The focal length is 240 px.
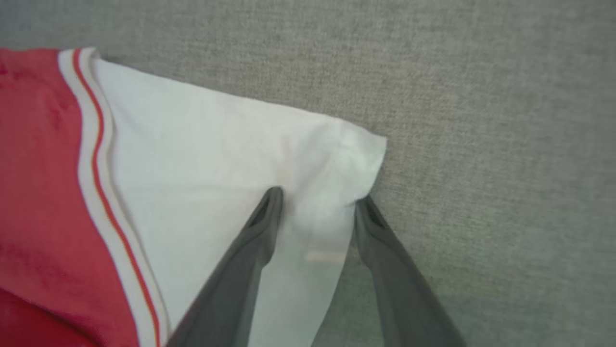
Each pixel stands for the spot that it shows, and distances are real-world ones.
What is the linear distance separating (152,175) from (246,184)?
0.158 feet

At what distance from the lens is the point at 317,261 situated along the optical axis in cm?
10.4

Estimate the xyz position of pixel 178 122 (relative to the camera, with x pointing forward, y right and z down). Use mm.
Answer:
(104, -57, -22)

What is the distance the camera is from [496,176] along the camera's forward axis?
87mm

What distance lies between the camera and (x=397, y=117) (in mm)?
89

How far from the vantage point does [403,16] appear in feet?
0.275

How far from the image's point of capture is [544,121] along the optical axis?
82 mm

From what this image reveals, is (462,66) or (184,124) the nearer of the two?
(462,66)

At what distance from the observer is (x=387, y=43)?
8.6cm

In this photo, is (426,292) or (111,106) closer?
(426,292)

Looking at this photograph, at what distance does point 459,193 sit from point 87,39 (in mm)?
176

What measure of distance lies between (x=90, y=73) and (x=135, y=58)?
0.023m

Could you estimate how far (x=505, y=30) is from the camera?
0.080 meters

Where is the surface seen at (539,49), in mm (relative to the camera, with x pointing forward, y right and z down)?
(79, 82, -43)

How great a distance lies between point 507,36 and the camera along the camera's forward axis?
8.0 cm

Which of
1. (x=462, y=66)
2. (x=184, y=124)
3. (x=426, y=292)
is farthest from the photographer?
(x=184, y=124)

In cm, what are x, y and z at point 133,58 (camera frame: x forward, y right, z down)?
(10.2, -7.7, -5.1)

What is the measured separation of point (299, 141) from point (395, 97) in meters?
0.040

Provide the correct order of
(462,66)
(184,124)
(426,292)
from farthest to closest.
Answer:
(184,124)
(462,66)
(426,292)

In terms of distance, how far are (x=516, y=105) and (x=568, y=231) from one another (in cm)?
5.3

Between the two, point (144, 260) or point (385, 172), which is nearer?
point (385, 172)

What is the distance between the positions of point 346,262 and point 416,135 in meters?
0.060

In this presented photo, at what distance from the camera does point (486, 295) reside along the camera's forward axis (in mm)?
95
